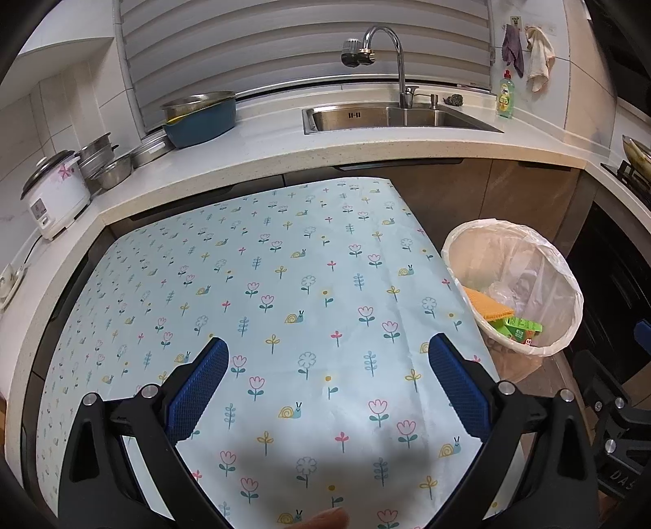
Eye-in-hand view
> Give me the difference in range between the kitchen counter at (265, 151) and the flowered tablecloth at (285, 285), the first being farther.
The kitchen counter at (265, 151) is farther by 18.1 cm.
> Give me the difference in range between the surface at (369, 73) and the surface at (431, 427), the first being farther.
The surface at (369, 73) is farther by 64.8 cm.
> Give me the difference in range between the surface at (185, 258) and the surface at (444, 297), the first being farther.
The surface at (185, 258) is farther by 11.0 cm.
> Give me the difference in range between the surface at (515, 219) and the surface at (312, 195), the first being farther.
The surface at (515, 219) is farther by 18.7 cm.
> Is the surface at (535, 271) nearer than 51 cm to the camera or not? Yes or no?
yes
